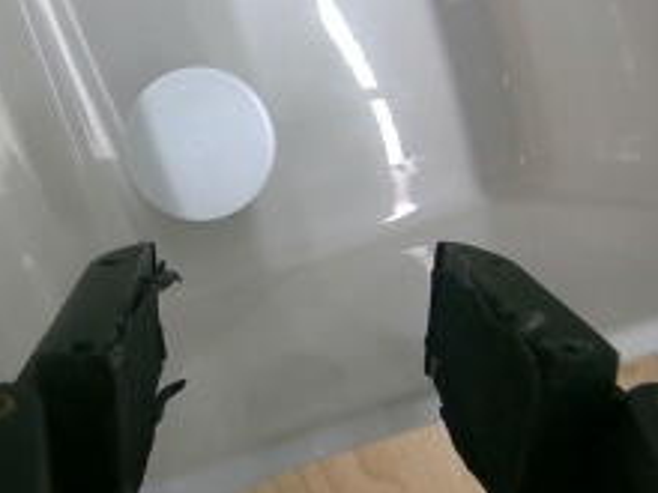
In camera coordinates, the small white disc seen at (201, 144) has a depth of 17 centimeters.
Pixel (324, 449) is at a depth of 11 centimeters.
The distance between the lens and pixel (405, 192) is 23 centimeters.
Measured from the camera, pixel (85, 106) is 21 centimeters away.
The distance between the lens and pixel (584, 210) is 19 centimeters.
